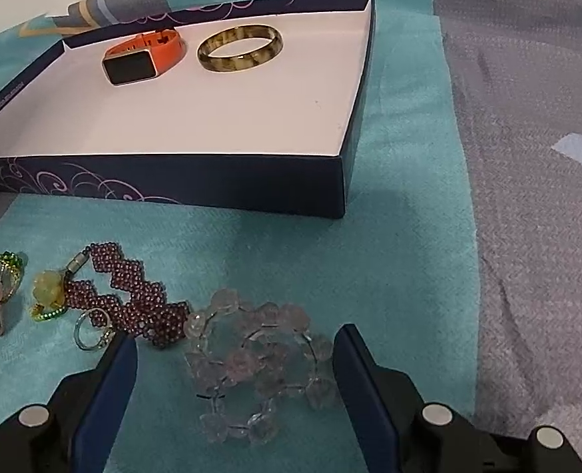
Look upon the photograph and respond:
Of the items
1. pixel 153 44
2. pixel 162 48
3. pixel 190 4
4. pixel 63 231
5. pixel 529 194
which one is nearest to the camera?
pixel 529 194

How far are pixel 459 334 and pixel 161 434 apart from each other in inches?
4.01

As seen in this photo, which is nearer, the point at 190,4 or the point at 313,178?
the point at 313,178

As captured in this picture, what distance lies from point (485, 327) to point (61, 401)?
126mm

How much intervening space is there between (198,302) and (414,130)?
0.433 ft

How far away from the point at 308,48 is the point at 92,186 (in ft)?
0.568

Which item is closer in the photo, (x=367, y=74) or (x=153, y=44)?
(x=367, y=74)

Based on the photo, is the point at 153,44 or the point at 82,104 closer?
the point at 82,104

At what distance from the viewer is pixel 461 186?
0.165m

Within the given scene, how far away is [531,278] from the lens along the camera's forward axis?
13.1 centimetres

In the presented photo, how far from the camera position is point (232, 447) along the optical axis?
11.1cm

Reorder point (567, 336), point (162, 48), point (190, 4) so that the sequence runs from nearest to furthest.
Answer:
point (567, 336)
point (162, 48)
point (190, 4)

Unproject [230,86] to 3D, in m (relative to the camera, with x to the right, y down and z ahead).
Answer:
(-0.036, -0.094, 0.243)

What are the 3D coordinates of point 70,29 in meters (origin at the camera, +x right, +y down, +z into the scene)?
(-0.258, -0.253, 0.393)

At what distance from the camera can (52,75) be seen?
12.41 inches

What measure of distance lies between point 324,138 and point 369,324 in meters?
0.100

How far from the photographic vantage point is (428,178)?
0.171 m

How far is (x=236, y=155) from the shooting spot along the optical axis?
0.149 m

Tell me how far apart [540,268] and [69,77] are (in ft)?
1.265

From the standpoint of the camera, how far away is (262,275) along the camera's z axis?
0.151m

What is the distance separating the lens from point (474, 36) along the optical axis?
0.801 ft

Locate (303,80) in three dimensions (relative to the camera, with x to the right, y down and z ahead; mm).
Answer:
(9, -94, 234)

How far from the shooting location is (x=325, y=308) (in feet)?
0.455
